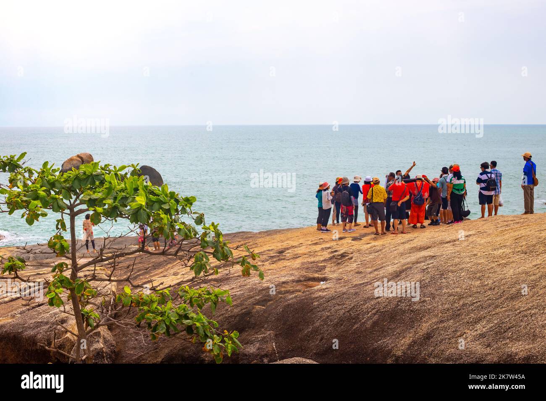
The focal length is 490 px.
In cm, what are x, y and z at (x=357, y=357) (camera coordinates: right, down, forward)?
(146, 271, 848)

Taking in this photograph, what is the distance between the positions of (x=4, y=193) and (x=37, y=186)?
1.28ft

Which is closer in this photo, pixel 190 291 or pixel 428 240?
pixel 190 291

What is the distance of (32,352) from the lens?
9.56m

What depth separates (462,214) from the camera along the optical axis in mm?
16062

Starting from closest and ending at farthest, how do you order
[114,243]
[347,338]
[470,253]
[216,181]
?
[347,338] → [470,253] → [114,243] → [216,181]

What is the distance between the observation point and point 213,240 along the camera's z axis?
6117mm

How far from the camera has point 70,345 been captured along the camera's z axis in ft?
30.2

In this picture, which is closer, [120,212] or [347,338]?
[120,212]

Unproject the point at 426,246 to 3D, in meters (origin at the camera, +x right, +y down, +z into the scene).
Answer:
(3.80, 1.14, 12.18)

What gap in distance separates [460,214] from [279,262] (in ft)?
21.0

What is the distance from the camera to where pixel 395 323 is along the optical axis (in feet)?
29.3

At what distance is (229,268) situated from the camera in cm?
1297

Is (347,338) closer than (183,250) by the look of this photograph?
No

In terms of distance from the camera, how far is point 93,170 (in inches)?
227

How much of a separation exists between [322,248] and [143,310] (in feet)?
28.8

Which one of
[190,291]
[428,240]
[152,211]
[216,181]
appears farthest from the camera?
[216,181]

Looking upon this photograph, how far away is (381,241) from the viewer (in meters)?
14.4

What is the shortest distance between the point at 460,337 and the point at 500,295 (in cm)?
135

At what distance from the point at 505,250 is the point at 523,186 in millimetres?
6429

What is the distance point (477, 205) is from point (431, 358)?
118 feet

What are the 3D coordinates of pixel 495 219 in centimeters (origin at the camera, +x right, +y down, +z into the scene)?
(647, 56, 1433)

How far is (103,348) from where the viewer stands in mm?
9023
